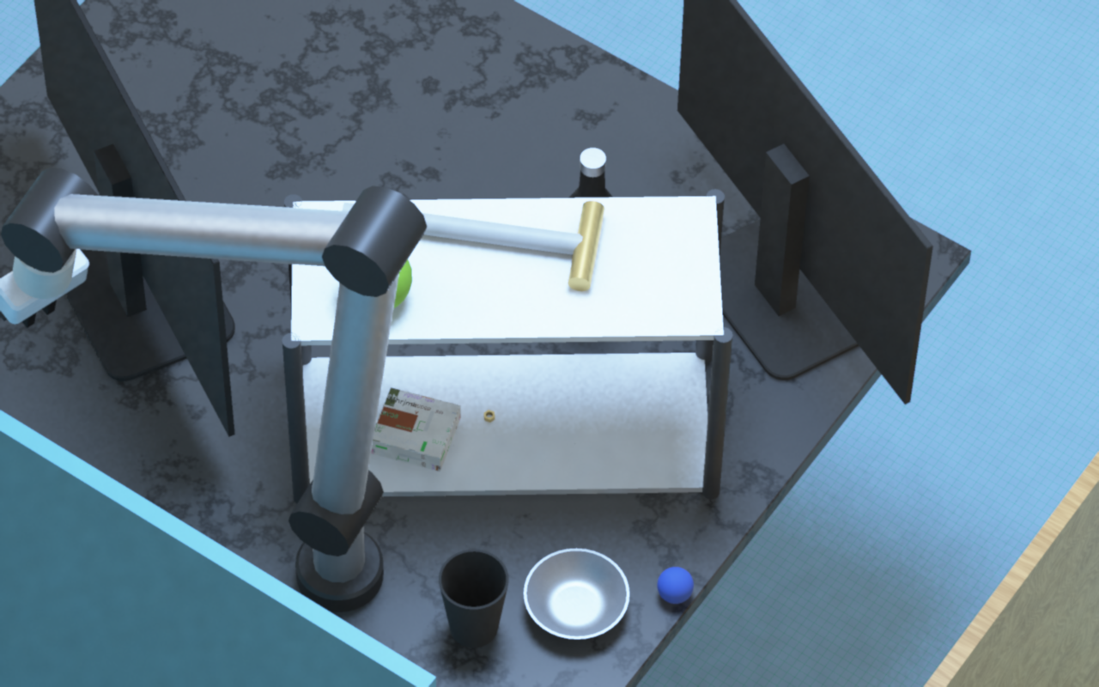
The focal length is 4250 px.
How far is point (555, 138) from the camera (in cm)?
537.4
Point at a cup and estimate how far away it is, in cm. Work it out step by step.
Position in the image: (473, 595)
Edges: (473, 550), (473, 647)
Span in the image = 647 - 550 = 97 px
Actual span: about 11.6 cm
Depth = focal length * actual span / span in the image = 4250 * 11.6 / 97 = 508.2 cm
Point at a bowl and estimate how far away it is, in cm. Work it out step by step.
Position in the image: (576, 593)
Edges: (524, 593), (628, 593)
Span in the image = 628 - 524 = 104 px
Actual span: about 12.2 cm
Depth = focal length * actual span / span in the image = 4250 * 12.2 / 104 = 498.6 cm
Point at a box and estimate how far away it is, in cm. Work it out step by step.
Position in the image: (415, 428)
Edges: (407, 462), (424, 396)
Span in the image = sqrt((424 - 407)^2 + (462 - 396)^2) = 68 px
Actual span: about 8.5 cm
Depth = focal length * actual span / span in the image = 4250 * 8.5 / 68 = 531.2 cm
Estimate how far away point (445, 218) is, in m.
4.861
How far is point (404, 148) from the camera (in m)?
5.363
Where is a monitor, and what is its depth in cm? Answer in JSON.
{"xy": [129, 289], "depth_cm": 515.5}
